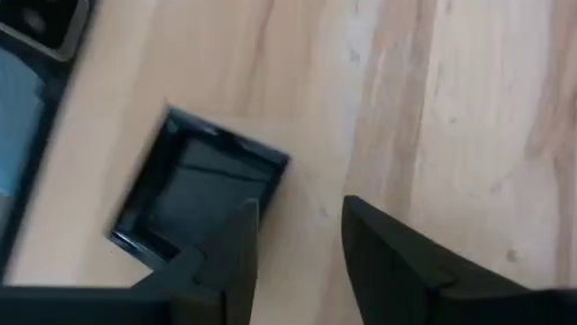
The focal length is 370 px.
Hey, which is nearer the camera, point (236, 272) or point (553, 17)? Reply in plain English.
Closer: point (236, 272)
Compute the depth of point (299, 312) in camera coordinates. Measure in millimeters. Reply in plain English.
Roughly 138mm from the viewpoint.
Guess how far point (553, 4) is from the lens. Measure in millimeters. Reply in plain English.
About 135mm from the camera.
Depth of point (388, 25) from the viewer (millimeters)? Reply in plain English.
The depth is 151mm.
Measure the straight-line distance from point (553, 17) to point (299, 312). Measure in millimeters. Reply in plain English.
The distance is about 138mm.
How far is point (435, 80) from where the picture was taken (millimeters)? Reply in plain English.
I'd say 141mm.
